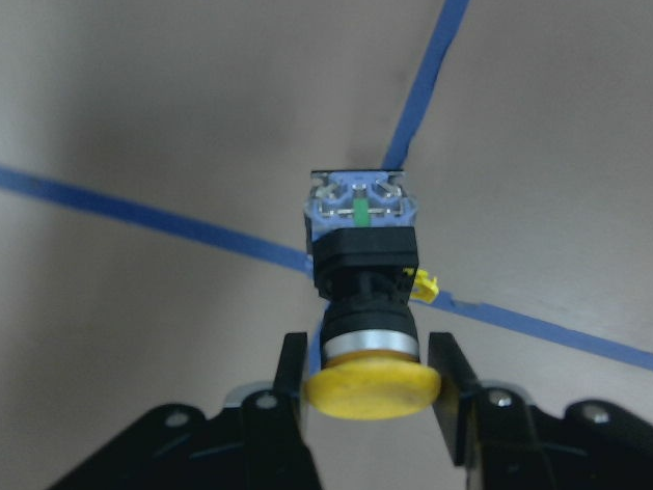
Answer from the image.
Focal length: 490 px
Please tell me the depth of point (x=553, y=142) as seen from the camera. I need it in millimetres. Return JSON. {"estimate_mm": 224}
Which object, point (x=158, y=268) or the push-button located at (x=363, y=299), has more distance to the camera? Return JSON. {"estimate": "point (x=158, y=268)"}
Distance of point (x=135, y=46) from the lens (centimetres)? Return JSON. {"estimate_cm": 19.6}
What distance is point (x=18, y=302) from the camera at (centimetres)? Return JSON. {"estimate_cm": 21.5}
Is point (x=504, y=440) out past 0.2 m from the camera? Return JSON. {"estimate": false}
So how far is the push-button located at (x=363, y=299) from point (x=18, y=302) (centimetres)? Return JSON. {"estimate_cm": 16.5}
